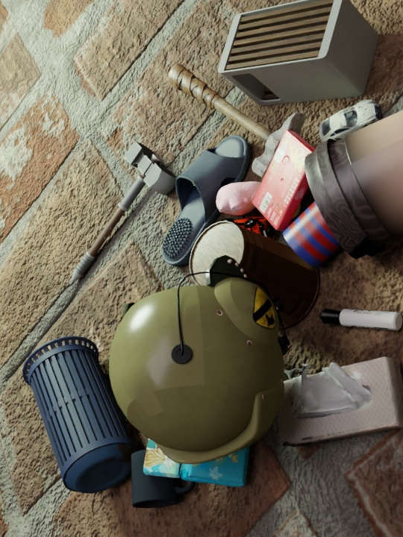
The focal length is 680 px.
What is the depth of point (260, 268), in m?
0.950
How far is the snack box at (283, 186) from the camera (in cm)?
105.5
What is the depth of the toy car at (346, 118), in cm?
108.5
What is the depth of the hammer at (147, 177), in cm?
138.4
